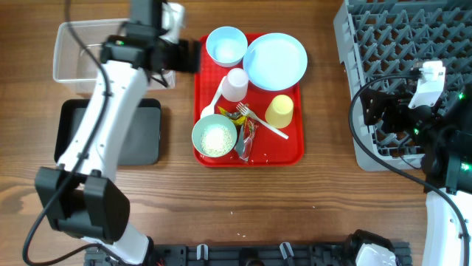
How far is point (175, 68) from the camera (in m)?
0.702
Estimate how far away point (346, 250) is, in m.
0.717
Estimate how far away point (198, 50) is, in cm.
71.1
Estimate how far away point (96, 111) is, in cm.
46.7
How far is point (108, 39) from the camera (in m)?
0.528
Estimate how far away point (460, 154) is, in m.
0.474
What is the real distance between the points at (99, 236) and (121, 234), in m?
0.034
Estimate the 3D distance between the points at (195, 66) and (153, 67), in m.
0.176
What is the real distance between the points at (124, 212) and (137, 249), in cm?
19.2
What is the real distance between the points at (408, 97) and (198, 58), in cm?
40.9
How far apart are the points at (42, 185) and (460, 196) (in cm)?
54.0
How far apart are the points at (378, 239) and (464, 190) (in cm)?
29.1
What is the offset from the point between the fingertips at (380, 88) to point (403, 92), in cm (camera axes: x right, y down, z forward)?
4.8, 0.8, 0.7
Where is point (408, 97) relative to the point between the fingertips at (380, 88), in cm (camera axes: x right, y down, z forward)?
0.9, 2.9, -8.9
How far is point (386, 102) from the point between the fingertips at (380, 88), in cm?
9.8
